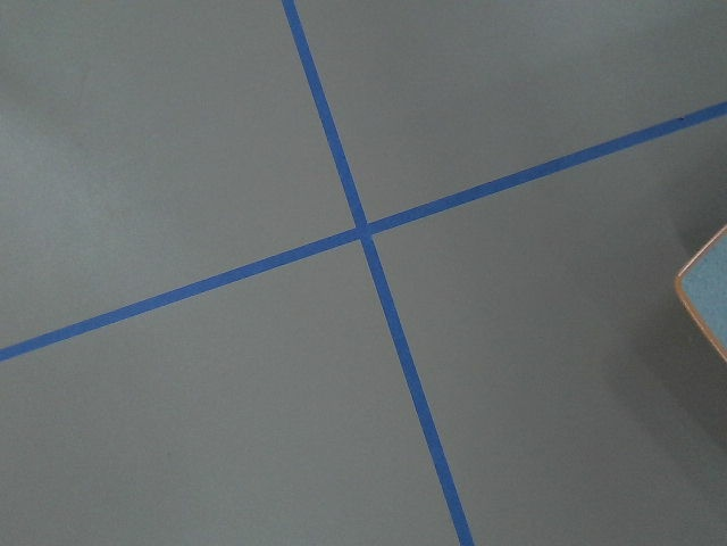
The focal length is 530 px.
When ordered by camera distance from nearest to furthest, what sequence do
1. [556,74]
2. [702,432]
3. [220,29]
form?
[702,432] → [556,74] → [220,29]

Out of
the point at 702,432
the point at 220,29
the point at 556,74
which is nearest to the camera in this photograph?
the point at 702,432

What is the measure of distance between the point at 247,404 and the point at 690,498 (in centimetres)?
34.1

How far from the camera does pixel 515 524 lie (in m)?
0.394

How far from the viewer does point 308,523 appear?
1.344 ft

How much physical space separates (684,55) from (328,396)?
39.6cm

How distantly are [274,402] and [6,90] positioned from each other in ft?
1.248

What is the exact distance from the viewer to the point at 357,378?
1.375 feet

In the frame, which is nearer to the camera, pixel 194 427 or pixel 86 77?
pixel 194 427

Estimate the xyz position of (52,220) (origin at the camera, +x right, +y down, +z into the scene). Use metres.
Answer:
(-0.273, -0.049, 0.463)

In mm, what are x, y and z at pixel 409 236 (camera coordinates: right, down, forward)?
(37, -32, 429)

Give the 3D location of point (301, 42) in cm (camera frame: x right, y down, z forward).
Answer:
(-5.4, -20.2, 45.9)

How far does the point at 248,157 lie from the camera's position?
451 millimetres

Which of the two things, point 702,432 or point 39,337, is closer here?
point 702,432

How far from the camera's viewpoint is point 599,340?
40.3cm

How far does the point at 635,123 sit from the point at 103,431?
499 millimetres

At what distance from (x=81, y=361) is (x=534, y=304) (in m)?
0.376

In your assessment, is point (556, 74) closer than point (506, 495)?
No

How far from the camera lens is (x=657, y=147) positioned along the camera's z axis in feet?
1.365

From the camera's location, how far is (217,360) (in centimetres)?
43.3

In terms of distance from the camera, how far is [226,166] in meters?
0.452

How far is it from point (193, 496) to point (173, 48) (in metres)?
0.384

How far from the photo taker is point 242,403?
1.398ft
